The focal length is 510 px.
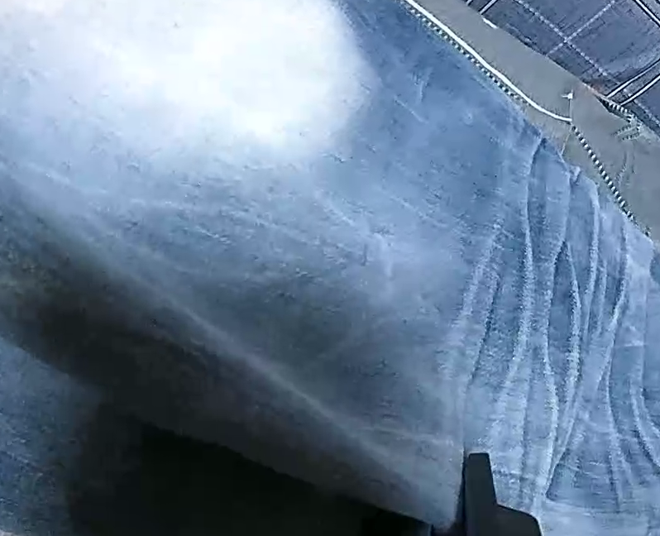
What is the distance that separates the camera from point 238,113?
134 millimetres

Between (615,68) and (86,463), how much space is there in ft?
1.479

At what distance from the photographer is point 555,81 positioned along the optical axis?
12.68 inches

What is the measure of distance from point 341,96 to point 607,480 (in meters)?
0.152

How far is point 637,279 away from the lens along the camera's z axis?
7.27 inches

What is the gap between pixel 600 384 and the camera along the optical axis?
154 mm

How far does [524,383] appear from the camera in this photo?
0.467 ft

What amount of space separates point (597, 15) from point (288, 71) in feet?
1.086

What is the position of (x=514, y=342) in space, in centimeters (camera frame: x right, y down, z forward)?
(5.6, 2.2, 14.7)

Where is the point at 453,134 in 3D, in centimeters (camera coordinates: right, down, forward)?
(4.1, -4.7, 17.0)

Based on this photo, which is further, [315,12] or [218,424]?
[315,12]

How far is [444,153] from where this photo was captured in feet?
0.543

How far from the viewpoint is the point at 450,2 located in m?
0.306

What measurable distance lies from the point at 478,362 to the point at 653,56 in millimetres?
375

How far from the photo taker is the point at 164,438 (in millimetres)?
104

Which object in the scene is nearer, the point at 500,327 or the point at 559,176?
the point at 500,327

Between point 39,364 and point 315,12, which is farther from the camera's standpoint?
point 315,12

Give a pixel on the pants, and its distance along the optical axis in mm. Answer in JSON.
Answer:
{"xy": [222, 188], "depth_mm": 125}
